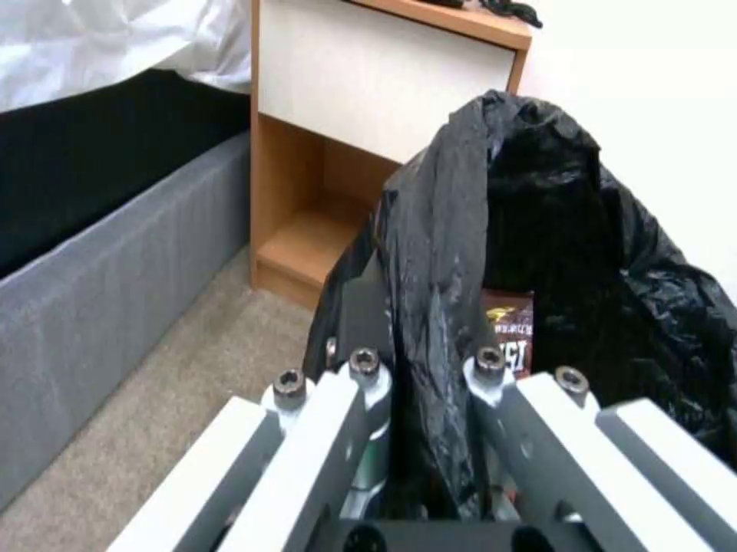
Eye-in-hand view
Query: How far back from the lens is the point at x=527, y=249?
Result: Relative to the camera, the point at x=527, y=249 sits at a depth of 8.0 in.
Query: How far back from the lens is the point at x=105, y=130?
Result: Relative to the camera, the point at x=105, y=130 sits at a depth of 18.5 in.
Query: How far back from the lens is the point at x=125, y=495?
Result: Relative to the camera, the point at x=125, y=495 sits at a depth of 17.9 in.
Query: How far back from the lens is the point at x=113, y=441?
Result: Relative to the camera, the point at x=113, y=441 sits at a depth of 19.5 in.
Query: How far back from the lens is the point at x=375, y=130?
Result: Relative to the camera, the point at x=375, y=130 sits at a depth of 21.8 in.
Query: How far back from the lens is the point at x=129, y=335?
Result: Relative to the camera, the point at x=129, y=335 sits at a depth of 21.4 in.
